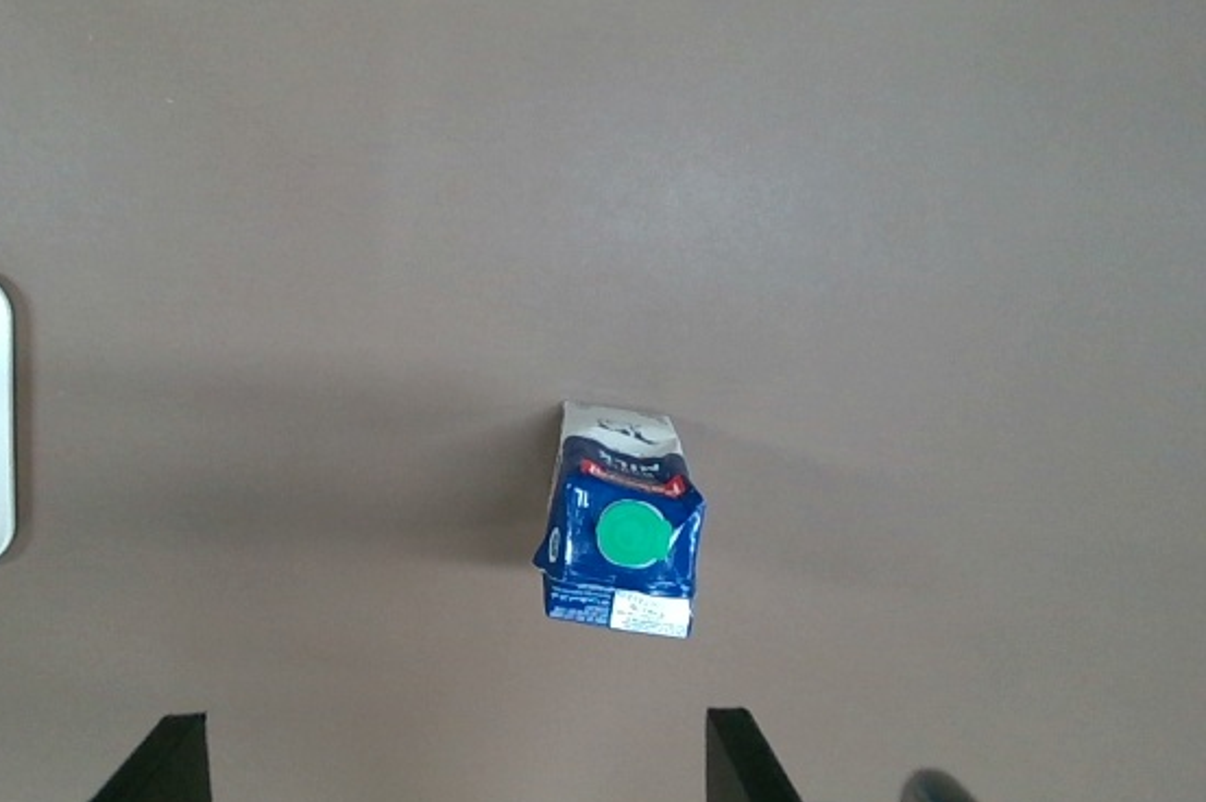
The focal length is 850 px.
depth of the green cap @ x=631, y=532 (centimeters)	40.4
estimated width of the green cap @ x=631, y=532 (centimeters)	3.6
